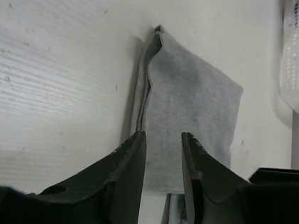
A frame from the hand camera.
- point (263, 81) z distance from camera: 56.0 cm
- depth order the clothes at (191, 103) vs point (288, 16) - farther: point (288, 16)
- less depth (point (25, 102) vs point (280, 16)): point (25, 102)
